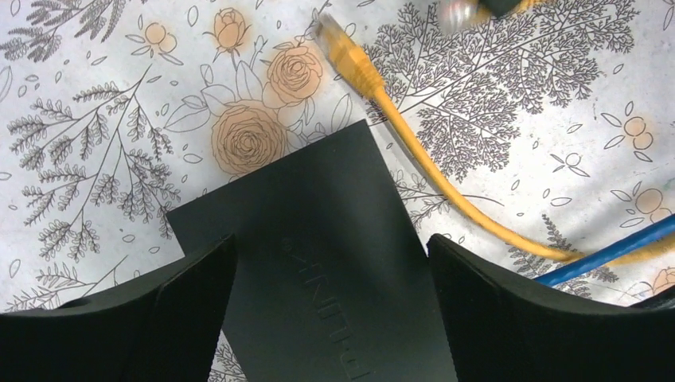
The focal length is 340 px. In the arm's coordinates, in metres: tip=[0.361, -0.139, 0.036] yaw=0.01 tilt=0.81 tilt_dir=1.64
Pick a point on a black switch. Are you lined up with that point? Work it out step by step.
Black switch: pixel (302, 183)
Going straight down, the gripper lands at: (334, 237)
Error right in the image: about -0.014 m
Error up in the image: about 0.023 m
Image right, in the arm's axes = (cos(yaw), sin(yaw)) = (cos(0.01), sin(0.01)) = (1.000, 0.010)
Image up, in the arm's axes = (-sin(yaw), cos(yaw)) = (-0.010, 1.000)
Move = error right * image right + error up * image up = -0.014 * (1.000, 0.010) + 0.023 * (-0.010, 1.000) = (-0.014, 0.023) m
New position = tip + move = (0.361, -0.139) + (-0.014, 0.023) = (0.347, -0.116) m
Distance to move = sqrt((-0.014)^2 + 0.023^2) = 0.027 m
Lined up (within 0.02 m)? 0.027 >= 0.02, so no
